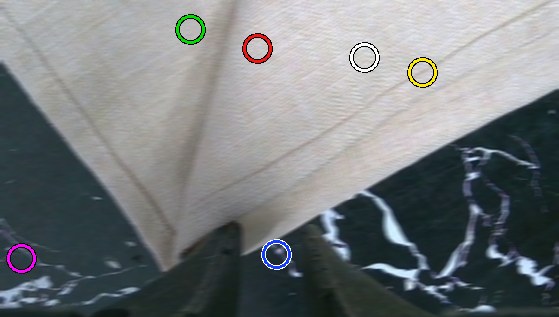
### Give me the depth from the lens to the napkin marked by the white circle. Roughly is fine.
6 inches

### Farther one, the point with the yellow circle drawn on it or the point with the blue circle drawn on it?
The point with the blue circle drawn on it

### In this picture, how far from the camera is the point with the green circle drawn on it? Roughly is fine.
6 inches

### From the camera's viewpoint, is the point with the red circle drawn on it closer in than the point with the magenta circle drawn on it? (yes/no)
Yes

